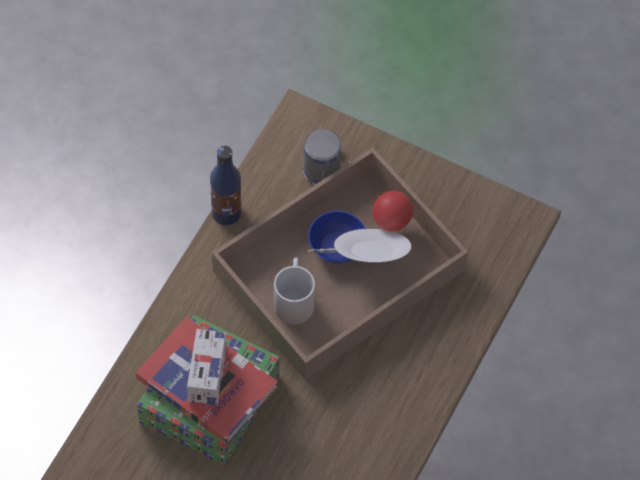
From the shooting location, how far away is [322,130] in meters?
4.511

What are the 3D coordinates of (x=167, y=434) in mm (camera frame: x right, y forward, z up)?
(-288, 4286, -368)

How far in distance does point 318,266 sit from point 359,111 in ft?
4.055

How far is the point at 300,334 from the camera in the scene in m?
4.407

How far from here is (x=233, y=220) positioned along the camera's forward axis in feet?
14.819

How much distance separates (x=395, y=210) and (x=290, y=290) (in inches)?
10.21

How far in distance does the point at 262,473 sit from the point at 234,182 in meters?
0.571

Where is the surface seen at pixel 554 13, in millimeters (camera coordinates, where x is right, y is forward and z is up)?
(602, 5813, 581)

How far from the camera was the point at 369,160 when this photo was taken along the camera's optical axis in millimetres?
4550

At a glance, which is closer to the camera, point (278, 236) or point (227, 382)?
point (227, 382)

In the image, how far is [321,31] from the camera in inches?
227.22

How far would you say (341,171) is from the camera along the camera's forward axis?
450.6cm

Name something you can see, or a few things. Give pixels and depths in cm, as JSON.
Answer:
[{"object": "bottle", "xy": [225, 188], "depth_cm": 440.3}, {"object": "plate", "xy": [372, 245], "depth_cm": 443.8}]

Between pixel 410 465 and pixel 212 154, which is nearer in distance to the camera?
pixel 410 465

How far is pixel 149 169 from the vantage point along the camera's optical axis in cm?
556.0

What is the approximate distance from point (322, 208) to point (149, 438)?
60.3 centimetres

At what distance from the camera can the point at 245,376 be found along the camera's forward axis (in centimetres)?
424.4

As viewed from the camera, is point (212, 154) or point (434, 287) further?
point (212, 154)
